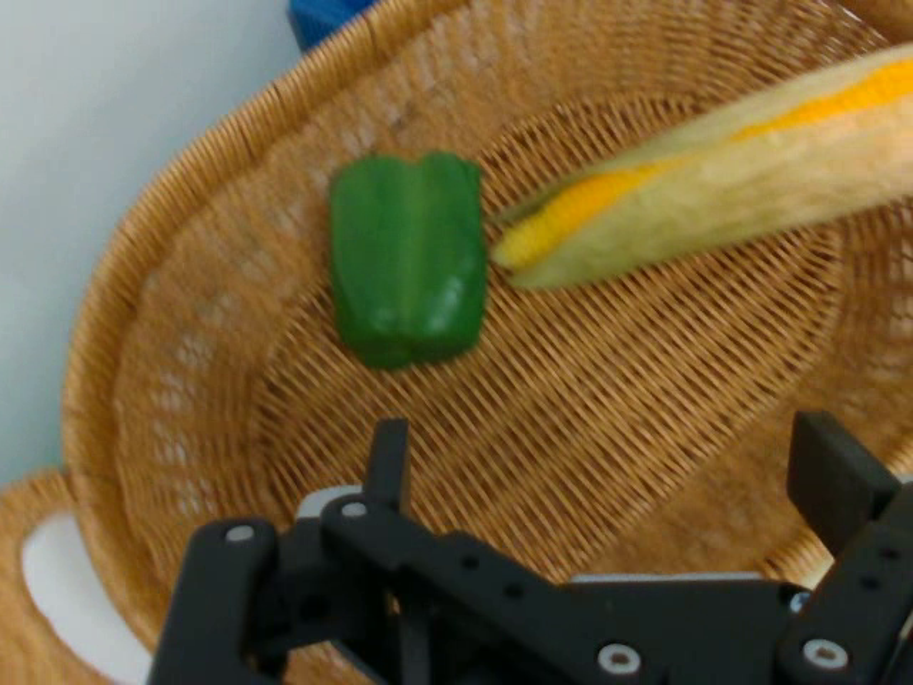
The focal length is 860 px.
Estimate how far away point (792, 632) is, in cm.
9.7
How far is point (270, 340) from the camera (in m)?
0.371
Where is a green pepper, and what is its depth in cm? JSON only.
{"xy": [407, 260], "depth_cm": 31.4}
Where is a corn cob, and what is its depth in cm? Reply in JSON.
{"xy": [713, 187], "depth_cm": 31.4}
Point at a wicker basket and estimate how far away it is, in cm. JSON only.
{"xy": [173, 344], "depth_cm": 34.5}
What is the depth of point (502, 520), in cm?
34.0
